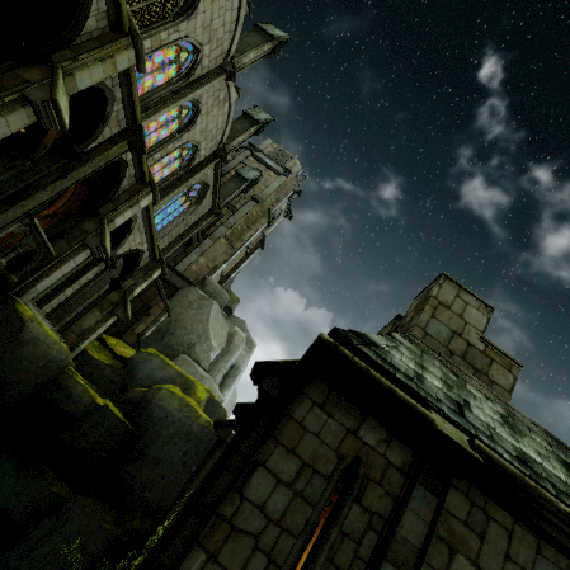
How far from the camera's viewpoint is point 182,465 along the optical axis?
1666 centimetres

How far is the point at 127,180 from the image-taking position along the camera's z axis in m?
15.0

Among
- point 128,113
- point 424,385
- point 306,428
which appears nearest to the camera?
point 306,428

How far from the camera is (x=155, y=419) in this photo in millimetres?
17803

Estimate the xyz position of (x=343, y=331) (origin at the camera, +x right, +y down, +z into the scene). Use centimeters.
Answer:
(87, 65, 587)

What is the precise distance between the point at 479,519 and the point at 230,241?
97.4 ft

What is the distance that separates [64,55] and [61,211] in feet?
30.7

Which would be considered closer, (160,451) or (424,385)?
(424,385)

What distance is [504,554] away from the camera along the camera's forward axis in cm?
493

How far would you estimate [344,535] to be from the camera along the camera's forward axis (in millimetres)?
4874

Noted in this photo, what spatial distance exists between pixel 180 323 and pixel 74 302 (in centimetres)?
641

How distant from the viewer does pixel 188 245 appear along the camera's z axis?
105ft

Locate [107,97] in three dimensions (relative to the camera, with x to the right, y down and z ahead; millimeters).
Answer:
(-4948, -5340, 11564)

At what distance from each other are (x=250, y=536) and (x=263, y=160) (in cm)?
3530

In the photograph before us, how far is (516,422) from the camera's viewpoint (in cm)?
684

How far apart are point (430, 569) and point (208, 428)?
44.6ft

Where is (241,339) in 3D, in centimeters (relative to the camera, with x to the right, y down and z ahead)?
(-328, 425, 3400)

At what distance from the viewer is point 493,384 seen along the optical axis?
7579mm

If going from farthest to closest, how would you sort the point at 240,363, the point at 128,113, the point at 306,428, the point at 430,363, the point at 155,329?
the point at 240,363 → the point at 155,329 → the point at 128,113 → the point at 430,363 → the point at 306,428

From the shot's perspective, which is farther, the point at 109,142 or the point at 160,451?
the point at 160,451

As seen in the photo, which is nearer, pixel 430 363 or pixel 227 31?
pixel 430 363

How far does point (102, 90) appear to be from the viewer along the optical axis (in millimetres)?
11269

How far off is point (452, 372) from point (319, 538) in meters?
3.59
